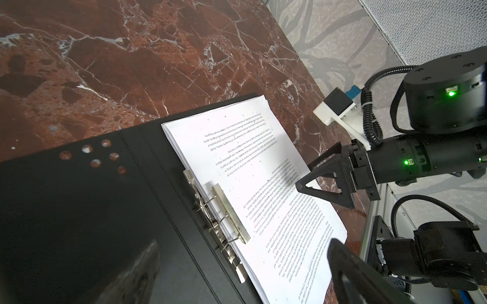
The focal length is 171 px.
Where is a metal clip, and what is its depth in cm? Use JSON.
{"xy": [228, 213], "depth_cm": 19.0}
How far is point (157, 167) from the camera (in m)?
0.186
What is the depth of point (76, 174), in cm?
14.7
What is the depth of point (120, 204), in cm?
15.6
